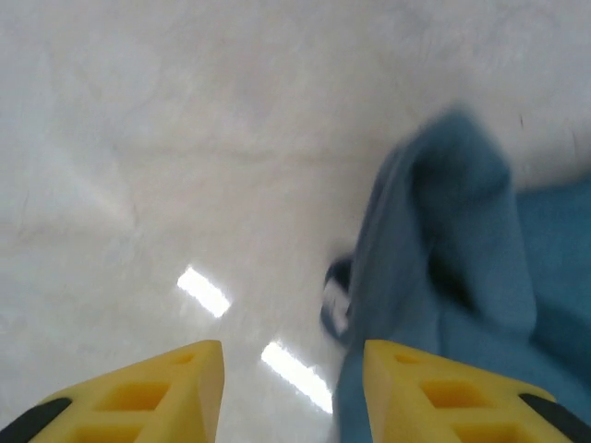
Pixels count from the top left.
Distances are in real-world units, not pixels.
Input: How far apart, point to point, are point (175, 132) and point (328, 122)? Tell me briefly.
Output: Just about 2.8in.
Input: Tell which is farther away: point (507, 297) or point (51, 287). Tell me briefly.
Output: Point (51, 287).
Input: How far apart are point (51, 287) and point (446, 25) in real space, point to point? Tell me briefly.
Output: Roughly 9.2in.
